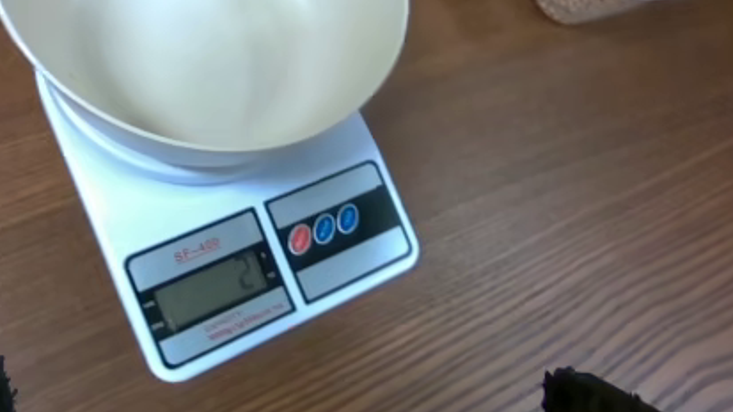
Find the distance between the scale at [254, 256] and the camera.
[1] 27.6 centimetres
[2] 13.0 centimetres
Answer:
1
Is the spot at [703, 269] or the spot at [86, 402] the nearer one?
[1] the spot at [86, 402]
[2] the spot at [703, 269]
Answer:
1
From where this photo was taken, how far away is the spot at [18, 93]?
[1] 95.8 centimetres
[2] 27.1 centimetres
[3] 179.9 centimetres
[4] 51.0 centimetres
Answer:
2
